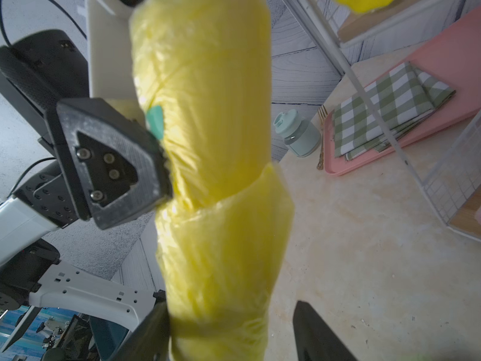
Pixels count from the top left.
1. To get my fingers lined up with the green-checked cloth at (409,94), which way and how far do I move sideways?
right by 29.2 cm
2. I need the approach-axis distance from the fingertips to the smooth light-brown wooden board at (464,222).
11.7 cm
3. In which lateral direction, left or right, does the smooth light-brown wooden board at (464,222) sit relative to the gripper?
right
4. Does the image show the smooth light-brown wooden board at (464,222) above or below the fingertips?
above
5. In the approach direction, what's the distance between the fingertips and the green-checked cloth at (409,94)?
31.2 cm
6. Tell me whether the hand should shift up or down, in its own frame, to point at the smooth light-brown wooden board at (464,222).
down
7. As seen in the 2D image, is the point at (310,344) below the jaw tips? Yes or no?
yes
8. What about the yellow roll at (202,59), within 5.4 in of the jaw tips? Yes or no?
yes
